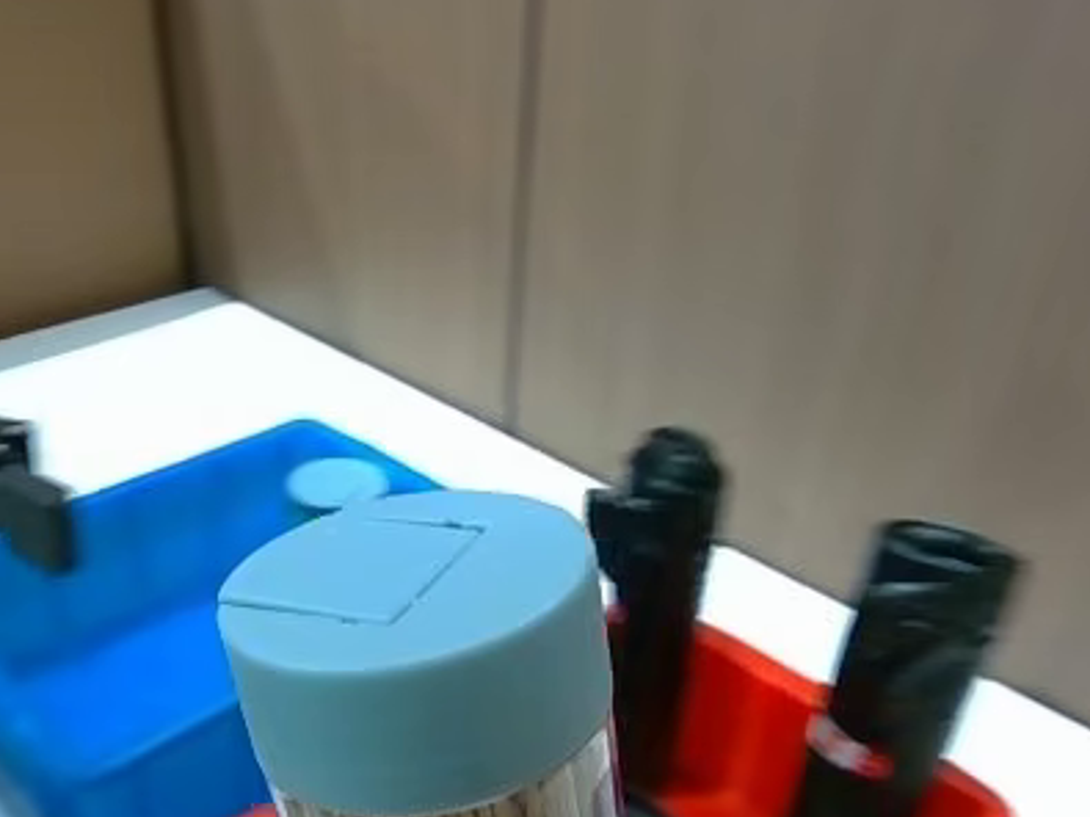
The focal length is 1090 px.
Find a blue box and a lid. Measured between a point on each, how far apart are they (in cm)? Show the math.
Blue box: at (86, 677), depth: about 52.2 cm
Lid: at (412, 636), depth: about 11.6 cm
Offset across the image: about 17.9 cm
Depth offset = 52.2 - 11.6 = 40.6 cm
Distance = sqrt(offset across the image^2 + depth offset^2) = sqrt(17.9^2 + 40.6^2) = 44.4 cm
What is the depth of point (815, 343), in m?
0.55
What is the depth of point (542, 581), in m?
0.12
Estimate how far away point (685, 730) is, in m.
0.47
